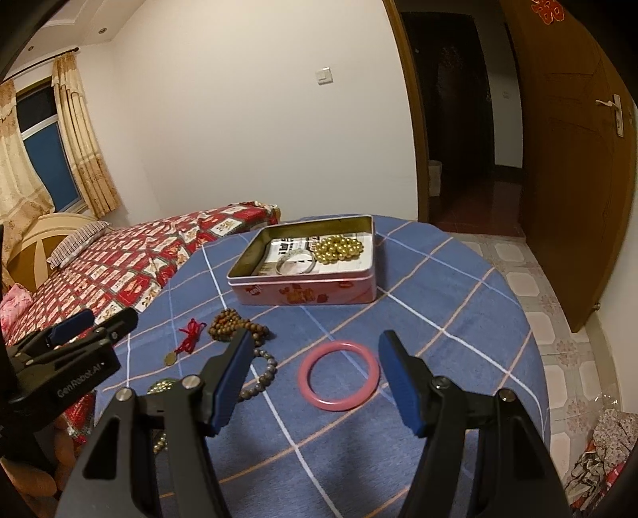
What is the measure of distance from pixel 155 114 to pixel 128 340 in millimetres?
2141

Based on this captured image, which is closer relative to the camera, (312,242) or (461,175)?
(312,242)

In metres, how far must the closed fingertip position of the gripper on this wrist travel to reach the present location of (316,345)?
0.134

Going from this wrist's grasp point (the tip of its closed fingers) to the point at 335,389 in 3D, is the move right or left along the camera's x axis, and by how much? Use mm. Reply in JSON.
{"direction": "right", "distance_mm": 22}

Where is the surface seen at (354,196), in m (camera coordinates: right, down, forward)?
(0.270, -0.476, 1.469)

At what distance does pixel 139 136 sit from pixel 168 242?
2.022 m

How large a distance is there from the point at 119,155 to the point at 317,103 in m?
1.952

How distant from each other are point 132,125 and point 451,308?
2767mm

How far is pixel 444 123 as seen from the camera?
2.068 metres

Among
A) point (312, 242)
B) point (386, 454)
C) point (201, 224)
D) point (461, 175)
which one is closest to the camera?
point (386, 454)

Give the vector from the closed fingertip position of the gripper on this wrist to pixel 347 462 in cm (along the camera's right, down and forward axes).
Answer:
(2.7, 11.3, 1.8)

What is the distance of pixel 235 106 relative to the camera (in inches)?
50.88

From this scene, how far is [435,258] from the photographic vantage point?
0.313m

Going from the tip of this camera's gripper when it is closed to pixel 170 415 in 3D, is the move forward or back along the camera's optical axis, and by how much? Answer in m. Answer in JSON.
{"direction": "back", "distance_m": 0.075}

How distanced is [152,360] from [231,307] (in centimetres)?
14.7

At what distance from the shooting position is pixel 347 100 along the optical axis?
43.24 inches

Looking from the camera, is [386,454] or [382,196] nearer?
[386,454]

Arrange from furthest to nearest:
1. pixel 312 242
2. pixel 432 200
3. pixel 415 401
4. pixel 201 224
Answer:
pixel 432 200 → pixel 201 224 → pixel 312 242 → pixel 415 401

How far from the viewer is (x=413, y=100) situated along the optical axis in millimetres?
974

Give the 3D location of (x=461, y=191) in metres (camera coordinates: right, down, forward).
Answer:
(1.436, -0.774, 1.924)

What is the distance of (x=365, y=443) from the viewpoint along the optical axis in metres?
0.158

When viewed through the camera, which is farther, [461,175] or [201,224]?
[461,175]

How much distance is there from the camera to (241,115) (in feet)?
4.372

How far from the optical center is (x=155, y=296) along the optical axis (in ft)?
1.422

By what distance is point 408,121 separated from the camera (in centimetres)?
106.2

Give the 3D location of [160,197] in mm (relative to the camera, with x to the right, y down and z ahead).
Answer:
(-1532, -752, 2053)

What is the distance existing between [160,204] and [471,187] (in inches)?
126.09
